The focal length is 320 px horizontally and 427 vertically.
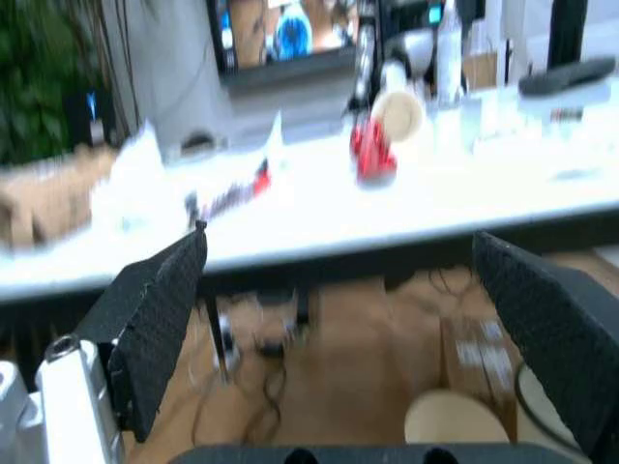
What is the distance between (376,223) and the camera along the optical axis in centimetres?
31.4

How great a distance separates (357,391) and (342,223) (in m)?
1.01

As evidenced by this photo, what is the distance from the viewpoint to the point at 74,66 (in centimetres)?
223.5

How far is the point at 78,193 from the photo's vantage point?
498 mm

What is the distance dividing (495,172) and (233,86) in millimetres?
2500

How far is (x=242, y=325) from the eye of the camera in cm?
163.9

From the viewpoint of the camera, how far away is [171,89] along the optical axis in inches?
102.27

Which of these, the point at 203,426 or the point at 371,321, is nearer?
the point at 203,426

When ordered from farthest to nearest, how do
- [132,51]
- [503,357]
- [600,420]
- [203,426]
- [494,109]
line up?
1. [132,51]
2. [203,426]
3. [503,357]
4. [494,109]
5. [600,420]

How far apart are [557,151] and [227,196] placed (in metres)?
0.40

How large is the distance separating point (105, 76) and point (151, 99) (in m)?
0.34

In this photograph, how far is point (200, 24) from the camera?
8.023 ft

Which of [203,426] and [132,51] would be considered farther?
[132,51]

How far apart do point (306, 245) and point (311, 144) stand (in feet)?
1.20

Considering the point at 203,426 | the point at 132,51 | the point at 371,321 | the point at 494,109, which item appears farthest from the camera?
the point at 132,51

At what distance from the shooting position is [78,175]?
52.7 centimetres

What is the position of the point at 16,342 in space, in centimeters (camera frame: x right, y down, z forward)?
(-42.0, 12.0, 44.9)

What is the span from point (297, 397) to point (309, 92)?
1870 mm

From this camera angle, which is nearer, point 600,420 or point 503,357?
point 600,420

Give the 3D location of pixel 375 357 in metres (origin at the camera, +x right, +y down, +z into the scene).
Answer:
(0.291, 0.398, 1.329)

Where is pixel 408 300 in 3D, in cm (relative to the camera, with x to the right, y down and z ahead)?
(51.7, 25.9, 159.4)

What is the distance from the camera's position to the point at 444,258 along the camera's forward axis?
309mm

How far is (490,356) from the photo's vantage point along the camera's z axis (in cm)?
95.1
